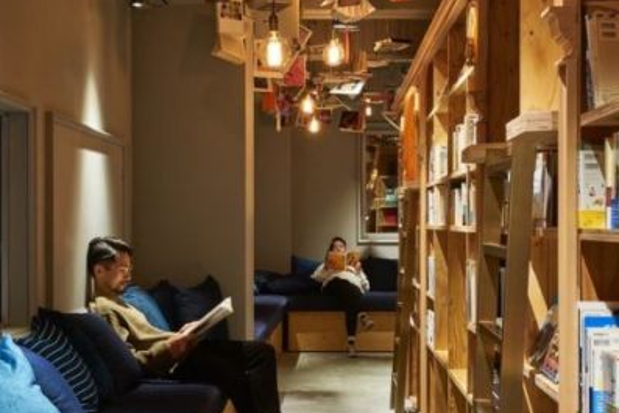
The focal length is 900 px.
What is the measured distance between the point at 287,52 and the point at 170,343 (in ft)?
5.71

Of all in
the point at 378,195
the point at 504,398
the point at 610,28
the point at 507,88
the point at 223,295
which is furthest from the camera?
the point at 378,195

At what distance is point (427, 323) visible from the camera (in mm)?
5765

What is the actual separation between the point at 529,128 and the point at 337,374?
19.6 feet

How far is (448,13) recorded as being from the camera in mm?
4783

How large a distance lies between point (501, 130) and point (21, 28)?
7.05ft

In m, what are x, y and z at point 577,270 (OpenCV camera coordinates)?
(0.68, 0.16, 2.27)

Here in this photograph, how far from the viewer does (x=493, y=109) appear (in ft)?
13.2

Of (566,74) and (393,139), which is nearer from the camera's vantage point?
(566,74)

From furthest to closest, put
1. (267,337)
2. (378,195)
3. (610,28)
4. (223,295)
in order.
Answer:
1. (378,195)
2. (267,337)
3. (223,295)
4. (610,28)

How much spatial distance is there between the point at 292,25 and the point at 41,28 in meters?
1.30

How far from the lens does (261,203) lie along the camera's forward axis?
36.0ft

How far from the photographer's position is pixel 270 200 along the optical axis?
10.9 metres

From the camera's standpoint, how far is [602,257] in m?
2.28

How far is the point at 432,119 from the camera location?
228 inches

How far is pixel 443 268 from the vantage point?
534 centimetres

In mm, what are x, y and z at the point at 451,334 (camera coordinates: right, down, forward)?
(776, 699, 4918)

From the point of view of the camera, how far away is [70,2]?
4696 millimetres

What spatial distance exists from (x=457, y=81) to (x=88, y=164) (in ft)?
6.72

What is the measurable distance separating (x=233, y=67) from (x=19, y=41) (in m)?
2.18

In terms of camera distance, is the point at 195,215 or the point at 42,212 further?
the point at 195,215

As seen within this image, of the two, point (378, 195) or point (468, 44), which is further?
point (378, 195)

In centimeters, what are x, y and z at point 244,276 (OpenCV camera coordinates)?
(-43, 47, 600)
